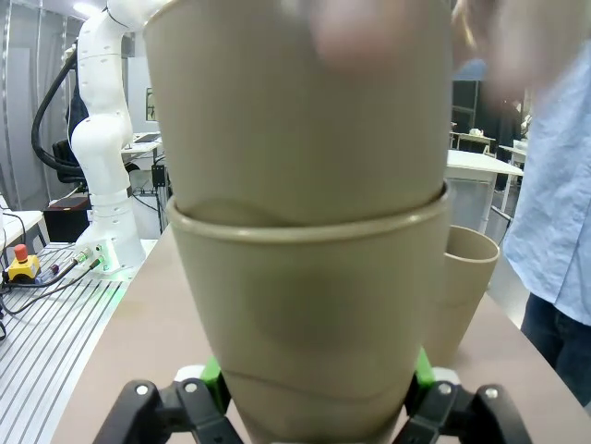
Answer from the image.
> Tell me the distance from the camera to the surface at [481, 171].
Approx. 175 cm.
> Compare the depth of the surface at [572, 240] and the surface at [189, 101]; which is closer to the camera?
The surface at [189, 101].
> Is the surface at [86, 212] nearer the camera than the surface at [464, 418] is? Return a boolean.
False
> Guess how far the surface at [243, 345] is from the lens.
Approx. 8 cm.
> Quick one: depth of the surface at [536, 399]?
Approx. 29 cm.
